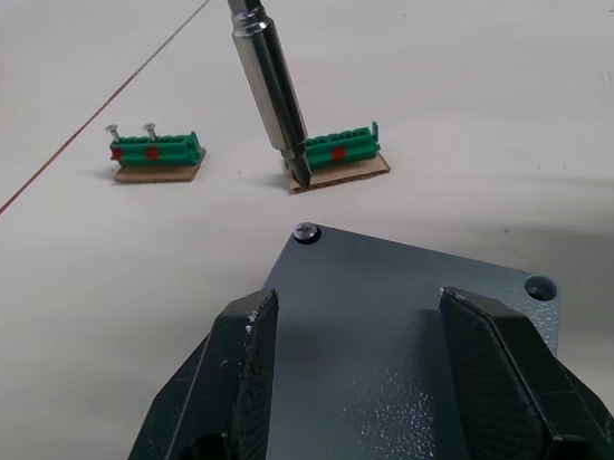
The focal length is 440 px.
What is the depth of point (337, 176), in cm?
21.6
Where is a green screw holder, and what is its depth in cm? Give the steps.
Position in the image: (351, 145)
Edges: (340, 133), (347, 162)
Apparent span = √((347 − 340)² + (162 − 133)²) = 30 px
True span ≈ 1.4 cm
Depth = focal length × true span ÷ apparent span = 440 × 1.4 ÷ 30 = 20.5 cm
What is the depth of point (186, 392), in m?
0.064
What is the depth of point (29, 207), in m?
0.235
